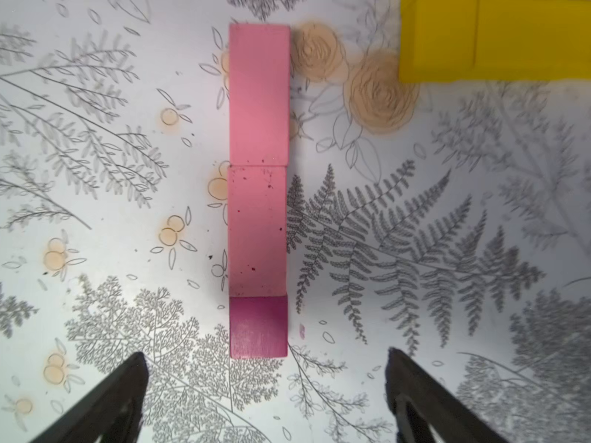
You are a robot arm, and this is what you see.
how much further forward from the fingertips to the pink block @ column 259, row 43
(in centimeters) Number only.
7.6
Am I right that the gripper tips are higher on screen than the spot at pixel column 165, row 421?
yes
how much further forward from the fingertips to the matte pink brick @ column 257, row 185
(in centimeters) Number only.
5.3
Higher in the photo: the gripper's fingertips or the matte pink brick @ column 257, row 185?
the matte pink brick @ column 257, row 185
